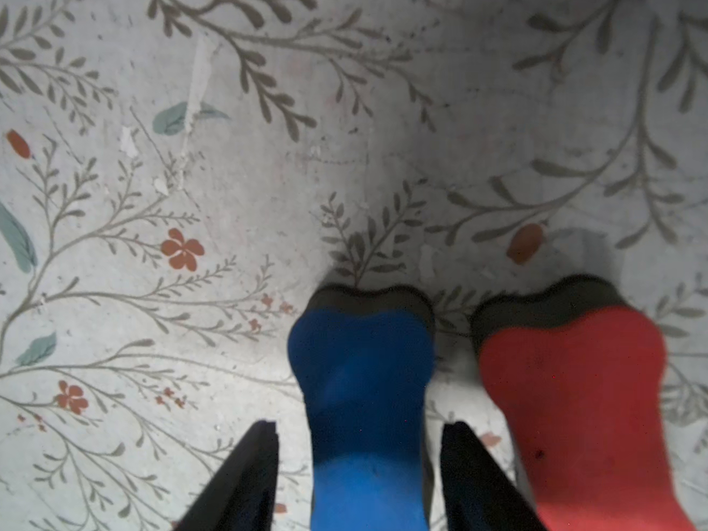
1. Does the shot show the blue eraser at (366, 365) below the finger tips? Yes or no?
no
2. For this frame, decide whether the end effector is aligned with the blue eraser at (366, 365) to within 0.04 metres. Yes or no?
yes
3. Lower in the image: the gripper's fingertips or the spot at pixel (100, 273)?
the gripper's fingertips
